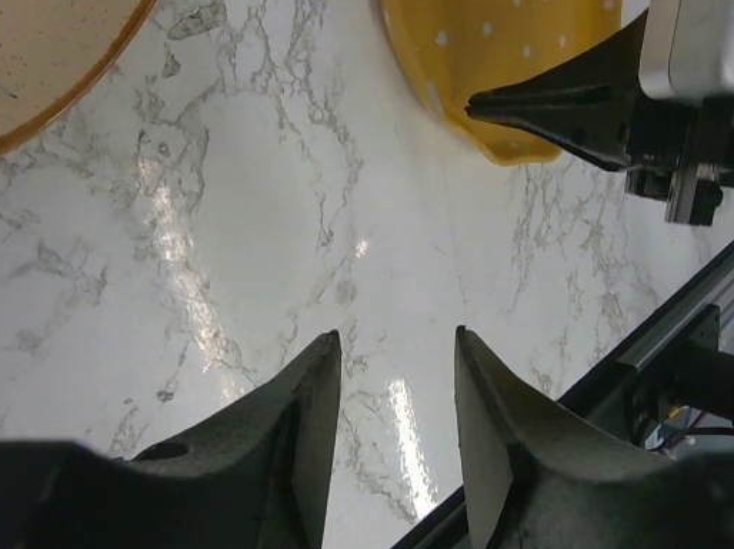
* **sensor-to-table near [264, 214] distance:** 24cm
* **the spot at pixel [704, 217] depth estimate:** 18cm
* **measured distance the spot at pixel [704, 217] to the table near [264, 214]:** 17cm
* **distance to the spot at pixel [707, 425] minus distance to the spot at pixel [401, 429]:** 28cm
* **the spot at pixel [406, 101] camera distance:** 28cm
* **sensor-to-spot at pixel [573, 34] distance:** 34cm
* **point-to-point distance the spot at pixel [390, 448]–the spot at pixel [707, 425]:** 47cm
